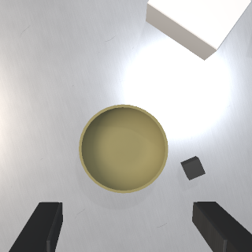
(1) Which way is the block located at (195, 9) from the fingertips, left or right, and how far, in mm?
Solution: 75mm to the right.
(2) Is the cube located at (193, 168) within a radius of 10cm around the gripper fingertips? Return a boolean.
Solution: False
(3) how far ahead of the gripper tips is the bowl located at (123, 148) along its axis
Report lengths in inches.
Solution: 9in.
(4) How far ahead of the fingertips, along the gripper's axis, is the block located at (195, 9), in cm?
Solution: 17cm.
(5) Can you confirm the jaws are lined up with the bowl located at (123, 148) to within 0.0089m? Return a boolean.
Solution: False
